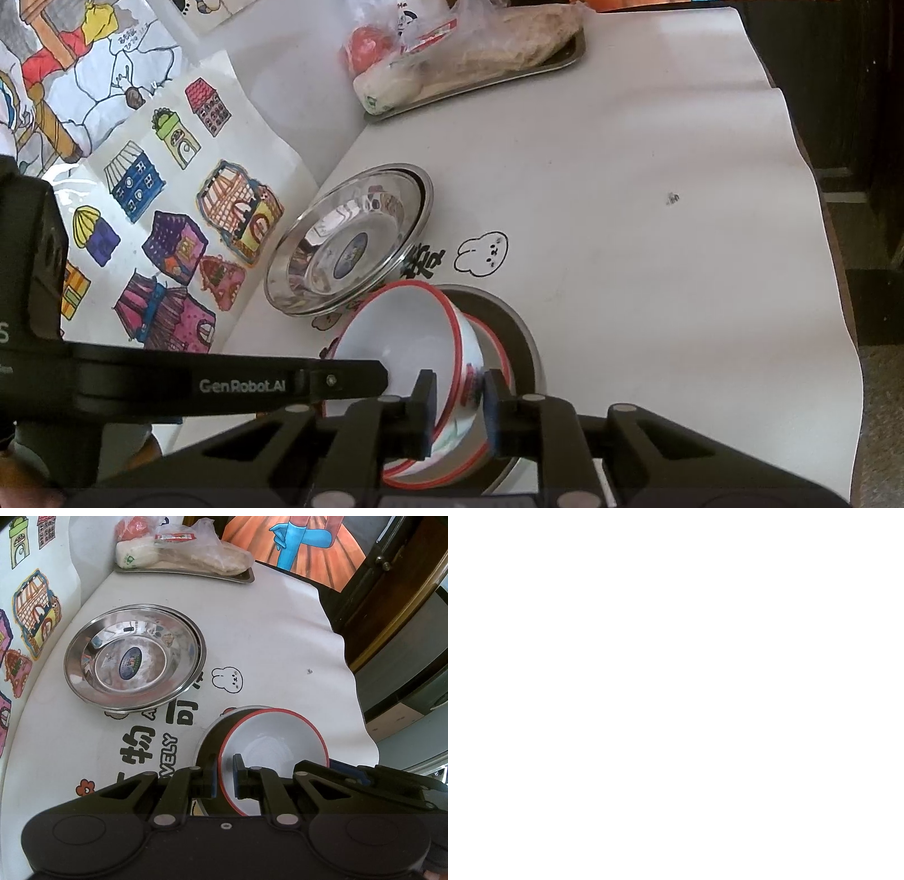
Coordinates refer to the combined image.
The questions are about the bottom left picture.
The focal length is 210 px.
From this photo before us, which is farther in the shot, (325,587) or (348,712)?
(325,587)

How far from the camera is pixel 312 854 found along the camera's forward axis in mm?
41

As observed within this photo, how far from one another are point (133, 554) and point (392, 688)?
0.96 m

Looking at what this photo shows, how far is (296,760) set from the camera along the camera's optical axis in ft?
0.57

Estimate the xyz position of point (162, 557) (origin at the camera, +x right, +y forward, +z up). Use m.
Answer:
(-0.123, 0.318, 0.299)

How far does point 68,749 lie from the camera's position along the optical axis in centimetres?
17.0

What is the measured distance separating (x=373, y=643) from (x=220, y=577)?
31.22 inches

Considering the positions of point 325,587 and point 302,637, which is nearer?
point 302,637

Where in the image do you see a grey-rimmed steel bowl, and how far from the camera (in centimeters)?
[208,737], 16.6 centimeters

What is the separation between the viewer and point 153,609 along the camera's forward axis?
24.8 centimetres

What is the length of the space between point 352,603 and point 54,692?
1.18 m

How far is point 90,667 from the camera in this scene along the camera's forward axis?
0.20 metres

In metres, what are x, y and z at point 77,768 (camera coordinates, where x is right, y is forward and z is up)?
(-0.149, 0.166, -0.059)

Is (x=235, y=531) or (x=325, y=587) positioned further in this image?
(x=325, y=587)

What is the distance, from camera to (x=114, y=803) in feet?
0.20

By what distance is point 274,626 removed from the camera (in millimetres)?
344

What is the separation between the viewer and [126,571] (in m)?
0.32

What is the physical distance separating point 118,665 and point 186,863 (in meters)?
0.23
